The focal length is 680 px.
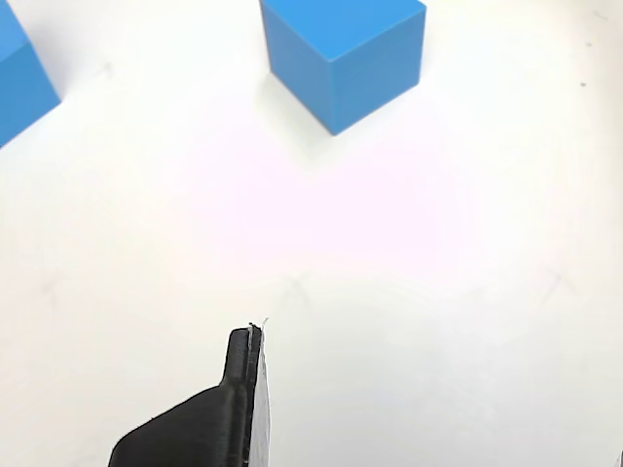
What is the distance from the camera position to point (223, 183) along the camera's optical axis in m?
0.28

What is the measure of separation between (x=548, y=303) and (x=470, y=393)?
49 millimetres

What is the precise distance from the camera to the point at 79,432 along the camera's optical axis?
0.24 m

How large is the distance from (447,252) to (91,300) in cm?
14.7

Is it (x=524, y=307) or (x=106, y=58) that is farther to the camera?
(x=106, y=58)

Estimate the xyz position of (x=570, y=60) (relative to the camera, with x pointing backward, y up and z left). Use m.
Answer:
(-0.308, 0.089, -0.122)

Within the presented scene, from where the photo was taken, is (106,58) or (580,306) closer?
(580,306)

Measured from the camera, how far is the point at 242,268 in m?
0.27

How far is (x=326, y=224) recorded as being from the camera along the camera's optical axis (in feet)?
0.90

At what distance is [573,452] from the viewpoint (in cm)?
22.8

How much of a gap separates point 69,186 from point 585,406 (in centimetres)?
24.3

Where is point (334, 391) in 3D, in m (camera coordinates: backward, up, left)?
(-0.244, -0.058, -0.002)

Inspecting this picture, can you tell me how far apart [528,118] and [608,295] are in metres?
0.09

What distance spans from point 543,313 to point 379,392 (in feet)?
0.24

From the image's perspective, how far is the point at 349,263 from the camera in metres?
0.27

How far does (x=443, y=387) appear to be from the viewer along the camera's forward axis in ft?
0.80

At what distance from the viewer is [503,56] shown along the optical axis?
0.31 meters

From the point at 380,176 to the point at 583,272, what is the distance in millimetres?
96

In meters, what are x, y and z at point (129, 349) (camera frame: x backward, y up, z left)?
(-0.253, -0.045, 0.079)

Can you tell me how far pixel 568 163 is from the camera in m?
0.28

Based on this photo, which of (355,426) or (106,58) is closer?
(355,426)
